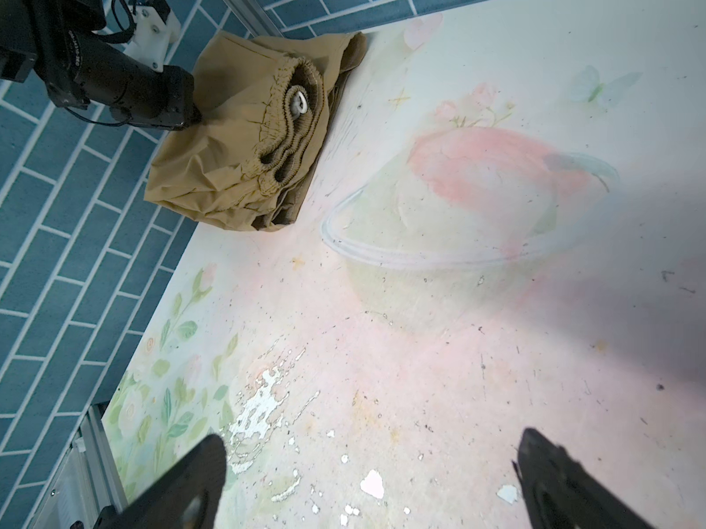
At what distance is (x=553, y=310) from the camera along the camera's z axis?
203 millimetres

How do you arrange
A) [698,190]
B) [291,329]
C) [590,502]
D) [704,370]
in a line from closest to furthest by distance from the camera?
[590,502]
[704,370]
[698,190]
[291,329]

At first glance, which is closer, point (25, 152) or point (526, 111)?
point (526, 111)

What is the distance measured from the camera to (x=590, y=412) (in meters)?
0.175

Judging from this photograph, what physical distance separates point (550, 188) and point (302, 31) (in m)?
0.516

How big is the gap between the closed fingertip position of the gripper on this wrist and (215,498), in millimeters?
45

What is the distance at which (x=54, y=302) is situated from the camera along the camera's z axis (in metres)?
0.494

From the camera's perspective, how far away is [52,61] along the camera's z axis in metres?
0.294

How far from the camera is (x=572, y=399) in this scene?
0.595 feet

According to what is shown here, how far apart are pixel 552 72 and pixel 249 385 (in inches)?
16.83

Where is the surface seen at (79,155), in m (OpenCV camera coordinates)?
(-0.415, -0.155, 0.476)

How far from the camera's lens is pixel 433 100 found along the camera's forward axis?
0.333 meters

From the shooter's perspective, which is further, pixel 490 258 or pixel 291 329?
pixel 291 329

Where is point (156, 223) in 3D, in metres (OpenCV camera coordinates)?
(-0.359, -0.070, 0.565)

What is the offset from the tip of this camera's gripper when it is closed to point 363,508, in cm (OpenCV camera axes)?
(0.5, 12.9, 13.9)

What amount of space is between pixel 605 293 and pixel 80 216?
0.678m

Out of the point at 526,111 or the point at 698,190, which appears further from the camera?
the point at 526,111

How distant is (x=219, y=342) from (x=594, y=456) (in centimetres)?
40.3

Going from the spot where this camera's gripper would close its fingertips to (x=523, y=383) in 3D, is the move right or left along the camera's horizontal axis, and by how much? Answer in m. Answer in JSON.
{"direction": "right", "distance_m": 0.116}

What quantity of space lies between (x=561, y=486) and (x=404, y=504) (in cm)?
19.1

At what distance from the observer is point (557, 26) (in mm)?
277

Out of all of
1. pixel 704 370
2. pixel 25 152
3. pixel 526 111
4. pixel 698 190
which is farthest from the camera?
pixel 25 152

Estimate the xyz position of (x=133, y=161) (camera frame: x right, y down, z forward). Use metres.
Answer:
(-0.367, -0.162, 0.521)

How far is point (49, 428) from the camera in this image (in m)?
0.534

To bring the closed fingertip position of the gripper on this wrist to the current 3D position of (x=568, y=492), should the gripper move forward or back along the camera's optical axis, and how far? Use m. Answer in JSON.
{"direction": "back", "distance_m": 0.028}

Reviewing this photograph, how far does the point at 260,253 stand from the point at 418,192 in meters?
0.235

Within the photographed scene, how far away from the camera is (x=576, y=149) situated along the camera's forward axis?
0.230 meters
